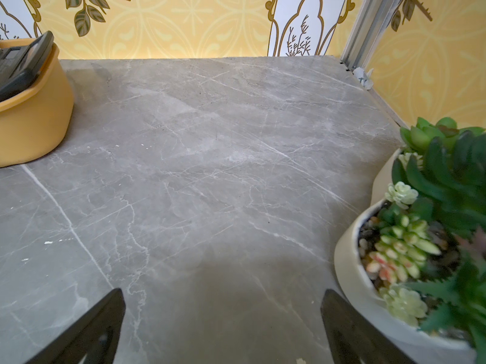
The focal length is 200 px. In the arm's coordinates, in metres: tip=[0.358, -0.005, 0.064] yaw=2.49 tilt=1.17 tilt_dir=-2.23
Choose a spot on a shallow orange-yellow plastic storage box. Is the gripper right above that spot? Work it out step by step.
Shallow orange-yellow plastic storage box: at (4, 134)
Going straight down, the gripper lands at: (219, 322)
Error right in the picture ≈ -0.203 m
Error up in the picture ≈ 0.131 m
Picture right, in the arm's axes = (cos(yaw), sin(yaw)) = (cos(2.49), sin(2.49)) = (-0.795, 0.606)
Picture up, in the arm's axes = (-sin(yaw), cos(yaw)) = (-0.606, -0.795)
Move = error right * picture right + error up * picture up = -0.203 * (-0.795, 0.606) + 0.131 * (-0.606, -0.795) = (0.082, -0.227) m
Goal = tip + move = (0.358, -0.005) + (0.082, -0.227) = (0.440, -0.232) m
Length of the move = sqrt(0.082^2 + (-0.227)^2) = 0.241 m
Lined up (within 0.02 m)? 0.241 >= 0.02, so no
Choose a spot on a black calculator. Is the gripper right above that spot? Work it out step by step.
Black calculator: at (1, 71)
Going straight down, the gripper lands at: (219, 322)
Error right in the picture ≈ -0.216 m
Error up in the picture ≈ 0.182 m
Picture right, in the arm's axes = (cos(yaw), sin(yaw)) = (cos(2.49), sin(2.49)) = (-0.795, 0.606)
Picture up, in the arm's axes = (-sin(yaw), cos(yaw)) = (-0.606, -0.795)
Move = error right * picture right + error up * picture up = -0.216 * (-0.795, 0.606) + 0.182 * (-0.606, -0.795) = (0.061, -0.276) m
Goal = tip + move = (0.358, -0.005) + (0.061, -0.276) = (0.419, -0.281) m
Length of the move = sqrt(0.061^2 + (-0.276)^2) = 0.283 m
Lined up (within 0.02 m)? 0.283 >= 0.02, so no
